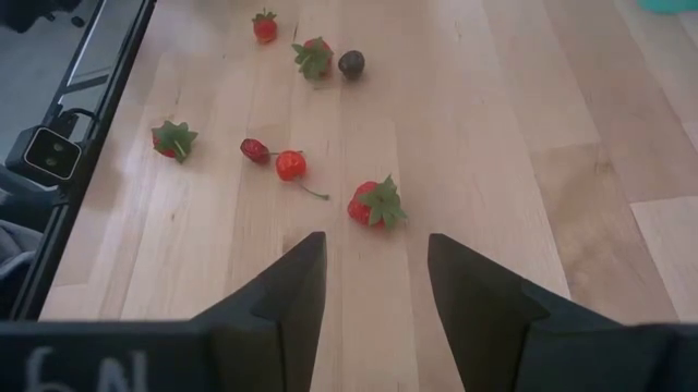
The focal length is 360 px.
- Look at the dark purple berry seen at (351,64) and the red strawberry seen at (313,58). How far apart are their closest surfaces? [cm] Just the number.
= 1.5
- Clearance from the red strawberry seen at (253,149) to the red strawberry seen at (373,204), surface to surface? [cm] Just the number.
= 9.8
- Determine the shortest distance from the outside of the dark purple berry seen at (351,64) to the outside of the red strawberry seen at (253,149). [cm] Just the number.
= 9.7
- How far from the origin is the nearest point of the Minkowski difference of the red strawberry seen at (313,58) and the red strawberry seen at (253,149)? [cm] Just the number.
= 8.3
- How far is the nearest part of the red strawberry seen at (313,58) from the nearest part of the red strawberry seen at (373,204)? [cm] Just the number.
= 14.2
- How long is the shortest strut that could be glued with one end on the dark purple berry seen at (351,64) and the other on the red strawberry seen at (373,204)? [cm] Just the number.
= 12.4
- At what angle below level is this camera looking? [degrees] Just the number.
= 59
